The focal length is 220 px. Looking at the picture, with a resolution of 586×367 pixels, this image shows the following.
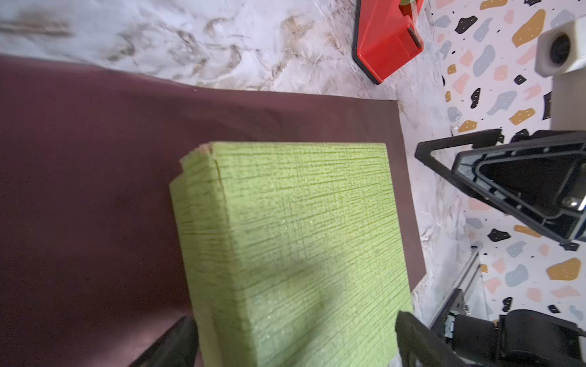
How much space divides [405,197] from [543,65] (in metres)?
0.197

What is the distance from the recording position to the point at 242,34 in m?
0.193

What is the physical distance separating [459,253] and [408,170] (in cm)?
27.8

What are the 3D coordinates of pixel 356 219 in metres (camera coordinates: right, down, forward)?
(0.037, 0.020, 0.128)

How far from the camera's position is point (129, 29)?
5.53 inches

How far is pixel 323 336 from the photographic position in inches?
3.92

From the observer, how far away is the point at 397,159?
0.344 metres

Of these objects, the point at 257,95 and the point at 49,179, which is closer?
the point at 49,179

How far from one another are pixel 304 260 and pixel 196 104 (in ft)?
0.403

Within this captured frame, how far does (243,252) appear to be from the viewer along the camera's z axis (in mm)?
81

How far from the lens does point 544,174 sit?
0.151 meters

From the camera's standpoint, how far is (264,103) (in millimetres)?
195

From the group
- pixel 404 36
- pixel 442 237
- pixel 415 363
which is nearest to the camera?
pixel 415 363

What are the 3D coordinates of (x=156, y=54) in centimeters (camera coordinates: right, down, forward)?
(-8.4, -7.4, 14.7)

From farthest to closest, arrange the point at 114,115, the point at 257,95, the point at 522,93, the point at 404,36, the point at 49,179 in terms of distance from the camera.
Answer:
the point at 522,93
the point at 404,36
the point at 257,95
the point at 114,115
the point at 49,179

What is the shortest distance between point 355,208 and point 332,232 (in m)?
0.024

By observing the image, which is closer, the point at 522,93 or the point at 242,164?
the point at 242,164

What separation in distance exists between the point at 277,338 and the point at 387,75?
32.5 cm

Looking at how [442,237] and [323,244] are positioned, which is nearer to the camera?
[323,244]

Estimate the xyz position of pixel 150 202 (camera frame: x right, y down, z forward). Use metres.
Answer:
(-0.082, 0.011, 0.131)

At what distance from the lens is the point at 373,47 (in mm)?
281

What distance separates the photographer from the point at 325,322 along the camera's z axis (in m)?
0.101

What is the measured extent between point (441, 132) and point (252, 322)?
0.574 m
